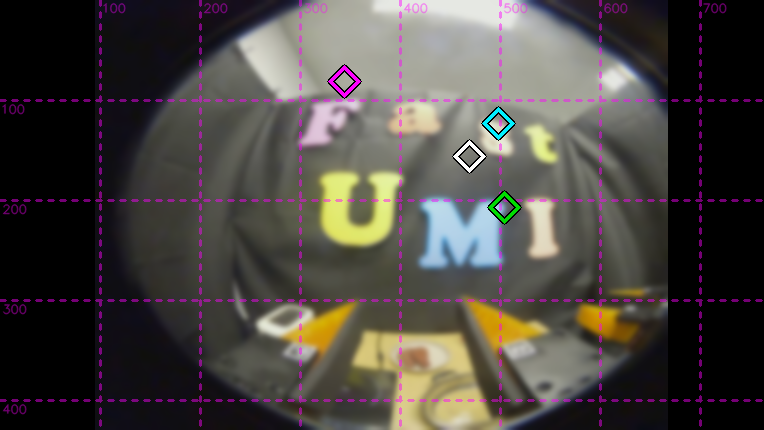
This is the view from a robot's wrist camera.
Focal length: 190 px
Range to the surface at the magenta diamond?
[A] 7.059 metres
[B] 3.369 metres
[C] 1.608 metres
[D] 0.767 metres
C
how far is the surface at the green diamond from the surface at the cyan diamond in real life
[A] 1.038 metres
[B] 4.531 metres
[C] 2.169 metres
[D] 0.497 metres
D
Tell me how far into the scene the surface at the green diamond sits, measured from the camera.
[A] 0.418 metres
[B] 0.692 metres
B
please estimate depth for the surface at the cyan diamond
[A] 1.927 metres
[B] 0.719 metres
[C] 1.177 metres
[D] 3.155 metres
B
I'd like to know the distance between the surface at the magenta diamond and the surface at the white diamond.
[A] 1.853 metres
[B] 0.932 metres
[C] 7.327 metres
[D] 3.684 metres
A
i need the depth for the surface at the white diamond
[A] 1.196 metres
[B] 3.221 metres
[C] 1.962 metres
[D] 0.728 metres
D
